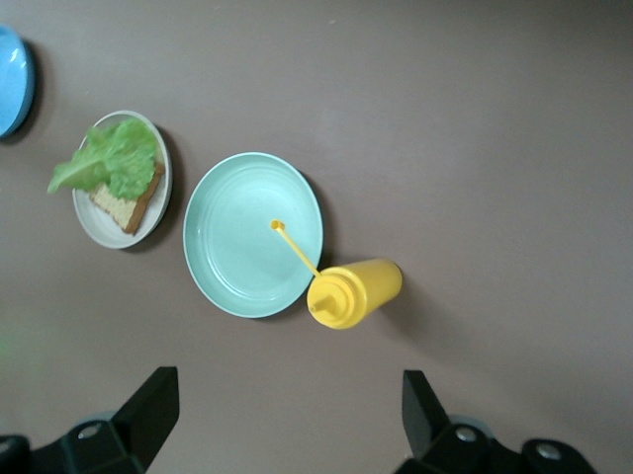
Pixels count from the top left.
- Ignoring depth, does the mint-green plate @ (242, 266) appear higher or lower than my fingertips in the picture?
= higher
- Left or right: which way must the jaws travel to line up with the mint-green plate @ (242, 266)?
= left
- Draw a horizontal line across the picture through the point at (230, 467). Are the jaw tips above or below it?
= above
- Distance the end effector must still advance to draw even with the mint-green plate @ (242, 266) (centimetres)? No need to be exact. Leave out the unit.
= 32
